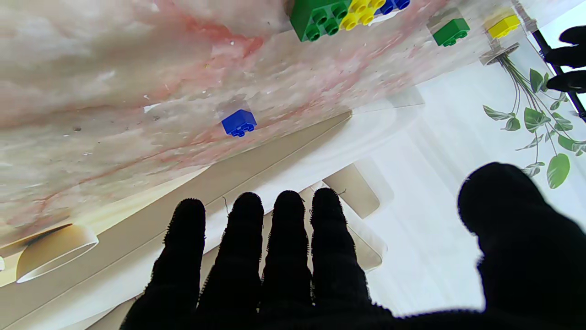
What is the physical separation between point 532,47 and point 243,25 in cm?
112.3

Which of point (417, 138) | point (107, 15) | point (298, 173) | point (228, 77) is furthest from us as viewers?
point (417, 138)

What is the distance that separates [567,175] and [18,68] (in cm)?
119.2

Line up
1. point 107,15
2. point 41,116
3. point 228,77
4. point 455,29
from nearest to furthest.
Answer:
point 107,15
point 41,116
point 228,77
point 455,29

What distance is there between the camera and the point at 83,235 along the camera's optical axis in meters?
0.434

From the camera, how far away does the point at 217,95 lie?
0.249 m

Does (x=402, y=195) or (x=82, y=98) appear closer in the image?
(x=82, y=98)

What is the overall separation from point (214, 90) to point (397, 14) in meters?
0.204

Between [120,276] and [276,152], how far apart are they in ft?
1.159

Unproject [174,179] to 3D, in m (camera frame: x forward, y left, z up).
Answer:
(0.470, 0.207, -0.030)

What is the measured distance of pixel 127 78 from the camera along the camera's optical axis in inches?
6.67

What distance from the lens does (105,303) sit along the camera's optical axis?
39.2 centimetres

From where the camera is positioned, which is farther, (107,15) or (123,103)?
(123,103)

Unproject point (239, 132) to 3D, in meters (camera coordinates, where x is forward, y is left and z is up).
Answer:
(0.321, 0.058, 0.041)

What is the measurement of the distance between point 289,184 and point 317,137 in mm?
135

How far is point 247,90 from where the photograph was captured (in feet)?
0.884

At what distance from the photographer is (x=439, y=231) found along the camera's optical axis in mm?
597

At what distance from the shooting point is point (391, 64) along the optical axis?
0.411 m

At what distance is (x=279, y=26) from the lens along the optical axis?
0.188 metres

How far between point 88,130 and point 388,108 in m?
0.647

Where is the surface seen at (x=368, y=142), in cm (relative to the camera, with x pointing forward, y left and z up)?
(61.6, -20.6, 5.2)

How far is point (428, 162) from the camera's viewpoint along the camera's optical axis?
64.5cm

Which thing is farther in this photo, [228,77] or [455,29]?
[455,29]
